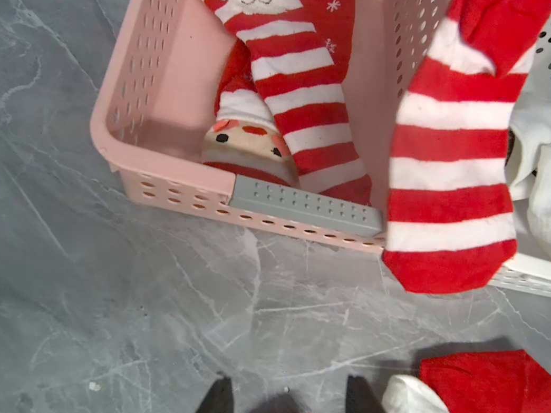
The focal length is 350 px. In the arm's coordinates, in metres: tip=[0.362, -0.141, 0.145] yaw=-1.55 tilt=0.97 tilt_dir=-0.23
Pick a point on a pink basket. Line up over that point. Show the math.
Pink basket: at (152, 117)
Where the gripper would land: (218, 387)
Offset right in the picture ≈ -0.062 m
Offset up in the picture ≈ 0.157 m
Picture right, in the arm's axes = (cos(yaw), sin(yaw)) = (cos(-1.55), sin(-1.55)) = (0.021, -1.000)
Picture up, in the arm's axes = (-sin(yaw), cos(yaw)) = (1.000, 0.021)
Move = offset right × picture right + offset up × picture up = -0.062 × (0.021, -1.000) + 0.157 × (1.000, 0.021) = (0.156, 0.065) m
Target = tip + move = (0.362, -0.141) + (0.156, 0.065) = (0.518, -0.076) m
Length of the move = √(0.156² + 0.065²) = 0.169 m
Lined up before the move (within 0.02 m)? 0.169 ≥ 0.02, so no
